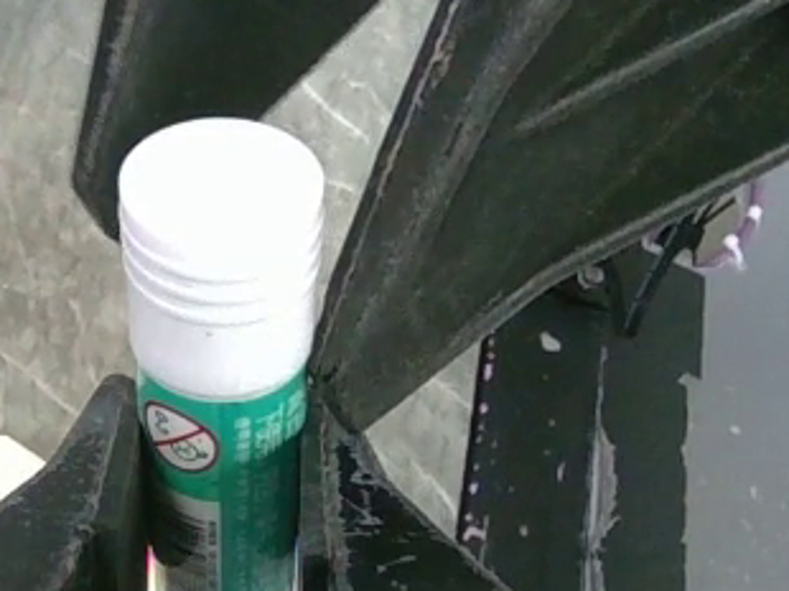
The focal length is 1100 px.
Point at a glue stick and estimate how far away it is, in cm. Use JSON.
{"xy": [222, 179], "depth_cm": 10.3}
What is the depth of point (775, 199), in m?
0.663
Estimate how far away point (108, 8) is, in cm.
13.8
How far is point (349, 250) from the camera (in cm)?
11.5
